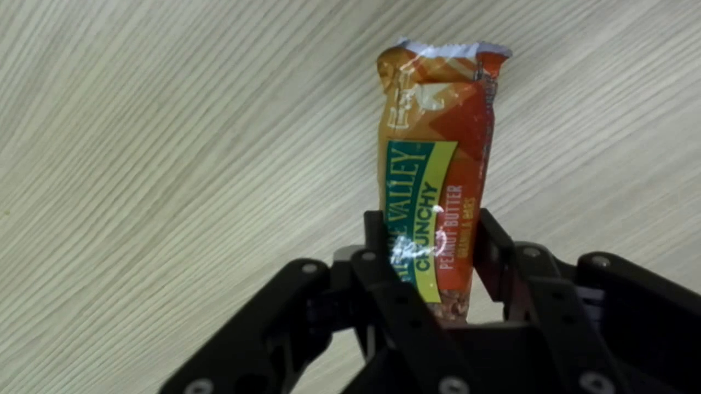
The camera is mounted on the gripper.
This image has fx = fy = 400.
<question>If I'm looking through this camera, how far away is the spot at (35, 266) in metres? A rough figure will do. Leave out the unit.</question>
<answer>0.31</answer>
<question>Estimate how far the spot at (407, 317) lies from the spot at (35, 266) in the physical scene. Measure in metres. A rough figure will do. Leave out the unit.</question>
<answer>0.34</answer>
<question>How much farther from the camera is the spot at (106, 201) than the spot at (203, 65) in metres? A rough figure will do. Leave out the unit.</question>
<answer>0.05</answer>
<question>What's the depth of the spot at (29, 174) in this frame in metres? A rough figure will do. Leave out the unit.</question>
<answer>0.28</answer>
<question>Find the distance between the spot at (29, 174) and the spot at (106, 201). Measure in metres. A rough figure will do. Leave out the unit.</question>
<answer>0.05</answer>
